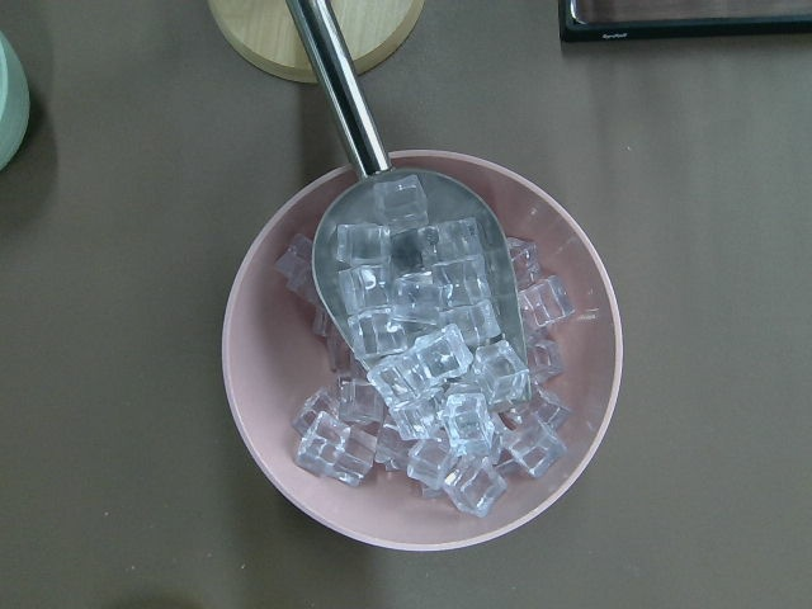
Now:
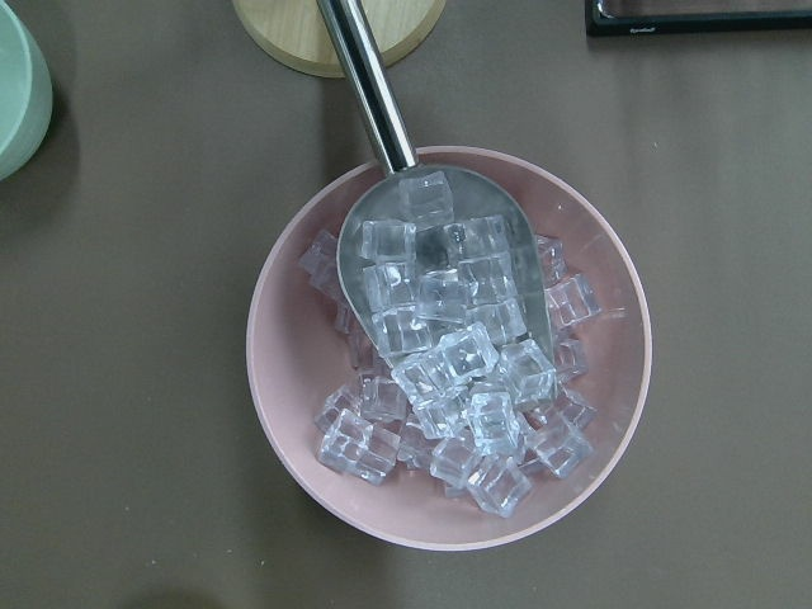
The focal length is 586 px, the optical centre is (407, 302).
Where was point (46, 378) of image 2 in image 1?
[24, 384]
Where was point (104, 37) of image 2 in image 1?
[82, 43]
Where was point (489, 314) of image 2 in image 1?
[463, 315]
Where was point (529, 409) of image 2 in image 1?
[505, 409]
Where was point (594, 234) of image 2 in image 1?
[565, 236]
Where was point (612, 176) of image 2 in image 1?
[586, 180]
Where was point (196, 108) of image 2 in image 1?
[173, 113]
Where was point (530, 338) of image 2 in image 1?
[504, 339]
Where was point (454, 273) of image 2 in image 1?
[429, 275]
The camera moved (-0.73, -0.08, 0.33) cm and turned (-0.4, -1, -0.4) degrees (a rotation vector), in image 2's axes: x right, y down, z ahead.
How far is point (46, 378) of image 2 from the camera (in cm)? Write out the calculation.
In image 1: (24, 384)
Lens distortion: small
With the camera's turn undone = (24, 384) rotated by (0.4, 1, 0.4) degrees = (38, 376)
Disparity in x = 38 - 46 = -8 px, too small to triangulate
Depth: about 39.4 cm
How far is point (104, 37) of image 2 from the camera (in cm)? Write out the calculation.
In image 1: (82, 43)
Lens distortion: small
With the camera's turn undone = (82, 43) rotated by (0.4, 1, 0.4) degrees = (96, 38)
Disparity in x = 96 - 104 = -8 px, too small to triangulate
Depth: about 40.1 cm
